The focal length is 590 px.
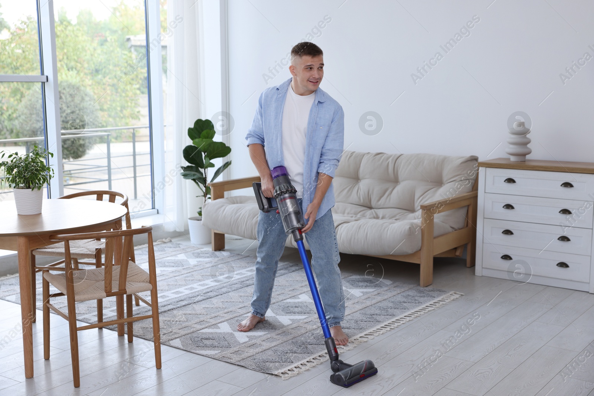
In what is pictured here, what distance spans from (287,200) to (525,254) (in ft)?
6.44

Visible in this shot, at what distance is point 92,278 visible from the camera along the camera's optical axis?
246 cm

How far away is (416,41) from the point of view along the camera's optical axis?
14.4 feet

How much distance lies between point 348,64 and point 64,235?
3112 mm

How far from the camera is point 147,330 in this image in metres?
2.89

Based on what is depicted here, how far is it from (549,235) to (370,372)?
182cm

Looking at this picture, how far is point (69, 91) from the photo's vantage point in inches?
192

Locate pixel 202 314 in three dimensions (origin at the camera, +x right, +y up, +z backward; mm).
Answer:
(-500, -619, -3127)

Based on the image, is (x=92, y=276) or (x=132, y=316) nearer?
(x=92, y=276)

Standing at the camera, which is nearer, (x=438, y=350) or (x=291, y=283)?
(x=438, y=350)

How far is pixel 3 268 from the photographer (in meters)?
3.98

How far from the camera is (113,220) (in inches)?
98.3

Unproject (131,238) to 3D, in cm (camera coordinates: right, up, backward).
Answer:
(-66, -16, -233)

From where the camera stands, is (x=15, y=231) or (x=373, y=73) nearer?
(x=15, y=231)

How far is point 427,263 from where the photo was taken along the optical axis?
3619mm

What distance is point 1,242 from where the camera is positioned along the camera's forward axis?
2.36 metres

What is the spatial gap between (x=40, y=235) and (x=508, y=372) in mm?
1945

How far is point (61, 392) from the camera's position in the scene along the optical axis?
2.23 metres

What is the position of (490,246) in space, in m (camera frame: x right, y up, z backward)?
(1.26, -0.31, -3.82)

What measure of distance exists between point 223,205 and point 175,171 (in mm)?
1027

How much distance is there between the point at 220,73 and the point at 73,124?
139 centimetres

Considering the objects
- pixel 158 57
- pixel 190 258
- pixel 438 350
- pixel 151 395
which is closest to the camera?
pixel 151 395

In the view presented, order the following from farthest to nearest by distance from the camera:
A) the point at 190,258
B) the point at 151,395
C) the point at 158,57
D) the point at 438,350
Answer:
the point at 158,57 > the point at 190,258 > the point at 438,350 > the point at 151,395
